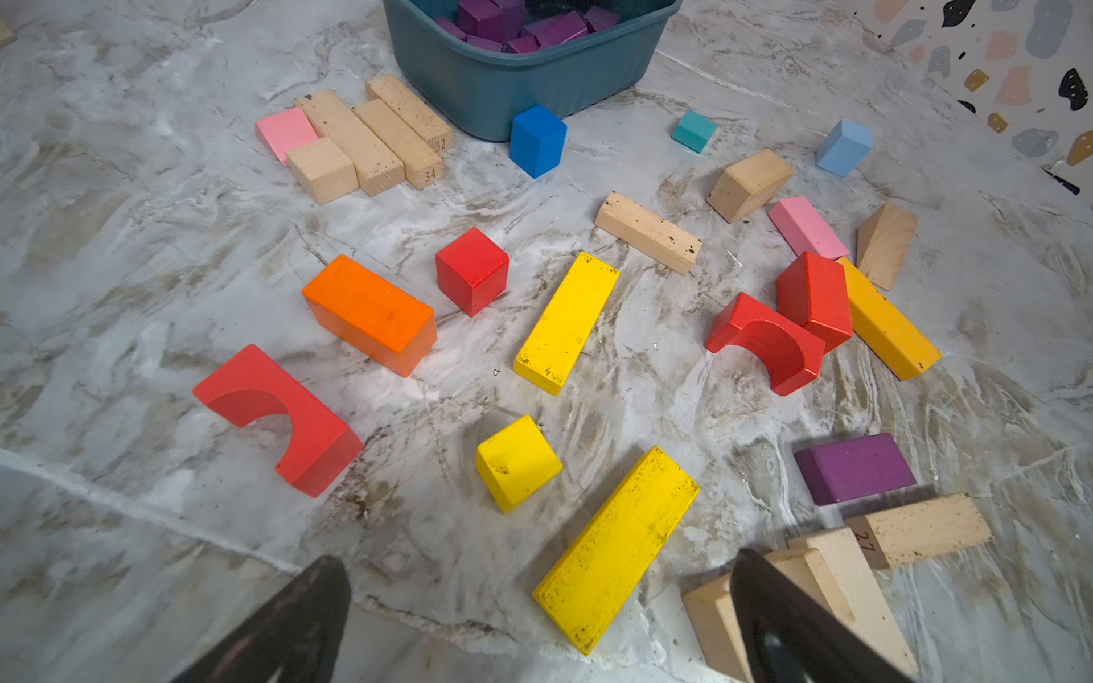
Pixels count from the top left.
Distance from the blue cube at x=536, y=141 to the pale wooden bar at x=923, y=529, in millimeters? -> 308 mm
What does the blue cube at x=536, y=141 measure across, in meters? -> 0.042 m
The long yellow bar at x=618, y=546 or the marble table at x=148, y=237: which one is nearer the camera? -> The long yellow bar
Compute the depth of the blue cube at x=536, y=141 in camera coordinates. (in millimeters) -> 262 mm
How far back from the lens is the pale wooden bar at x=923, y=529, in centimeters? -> 20.2 cm
